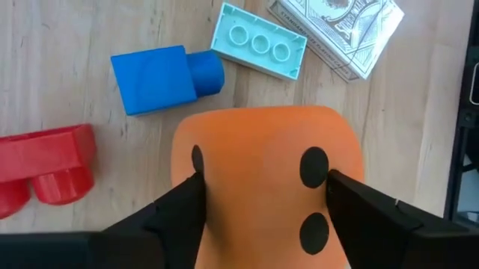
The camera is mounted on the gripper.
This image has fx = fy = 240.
**How much left-right adjustment before the fingers are lined up with the red block at pixel (45,164)?
A) 10 centimeters to the left B) 10 centimeters to the right**
A)

**In the camera on the hand, the orange dotted die at pixel (261,149) is how much up or down from the gripper center line?
A) 2 centimeters down B) 2 centimeters up**
B)

**Measured only along the gripper's pointing direction, how far away from the fingertips is the light blue block at pixel (257,41)?
A) 7 centimeters B) 11 centimeters C) 15 centimeters**
A)

**Would you say the end effector should go up or down, in its camera view, to point directly at the light blue block at pixel (257,41)?
A) down B) up**
B)

